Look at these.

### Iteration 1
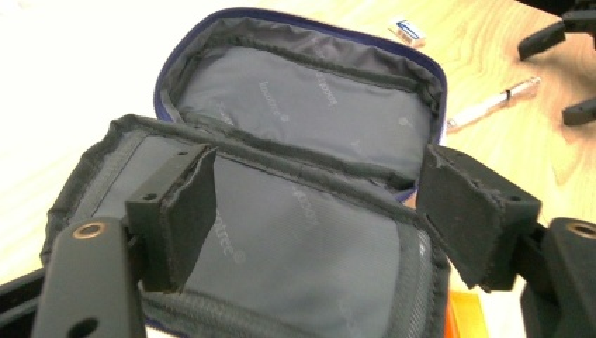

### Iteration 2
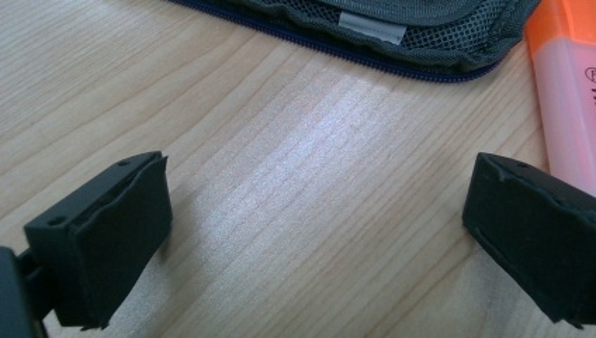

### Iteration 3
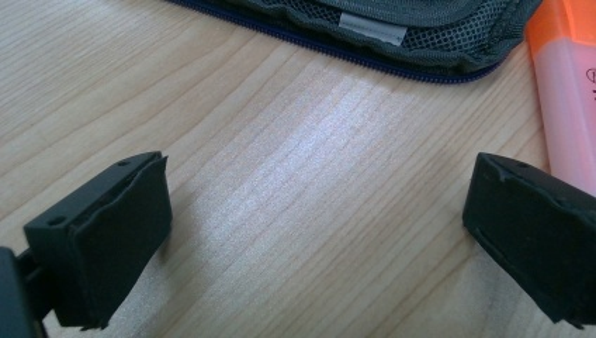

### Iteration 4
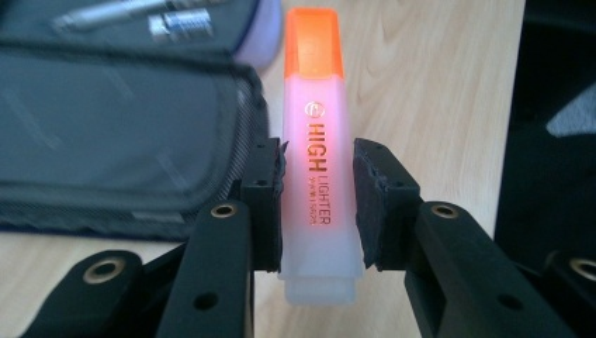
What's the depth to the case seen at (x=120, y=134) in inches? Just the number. 6.6
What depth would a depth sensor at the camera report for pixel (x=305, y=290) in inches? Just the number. 3.5
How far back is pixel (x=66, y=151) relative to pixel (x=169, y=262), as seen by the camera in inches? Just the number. 3.7
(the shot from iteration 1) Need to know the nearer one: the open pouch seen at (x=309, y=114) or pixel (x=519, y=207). pixel (x=519, y=207)
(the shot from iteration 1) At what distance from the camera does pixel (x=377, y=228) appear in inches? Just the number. 6.9
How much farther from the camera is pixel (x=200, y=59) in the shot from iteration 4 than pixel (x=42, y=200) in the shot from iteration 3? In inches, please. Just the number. 3.2
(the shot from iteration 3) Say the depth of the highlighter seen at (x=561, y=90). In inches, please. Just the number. 4.2
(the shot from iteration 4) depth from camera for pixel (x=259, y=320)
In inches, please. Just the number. 5.8
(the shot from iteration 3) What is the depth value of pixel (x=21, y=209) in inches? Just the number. 3.9
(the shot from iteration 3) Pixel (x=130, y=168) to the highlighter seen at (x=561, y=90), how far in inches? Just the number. 5.5
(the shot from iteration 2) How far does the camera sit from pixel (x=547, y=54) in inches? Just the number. 4.5
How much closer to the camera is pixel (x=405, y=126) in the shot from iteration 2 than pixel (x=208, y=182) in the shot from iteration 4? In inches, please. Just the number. 2.0
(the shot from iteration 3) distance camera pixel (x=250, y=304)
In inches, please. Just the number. 3.5
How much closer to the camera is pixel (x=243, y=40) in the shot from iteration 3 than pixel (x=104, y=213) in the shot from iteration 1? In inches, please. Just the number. 1.7
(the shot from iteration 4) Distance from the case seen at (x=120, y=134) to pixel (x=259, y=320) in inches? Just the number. 4.9
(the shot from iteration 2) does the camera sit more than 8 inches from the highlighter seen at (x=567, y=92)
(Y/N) N
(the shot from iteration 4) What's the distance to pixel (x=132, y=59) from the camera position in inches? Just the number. 7.1
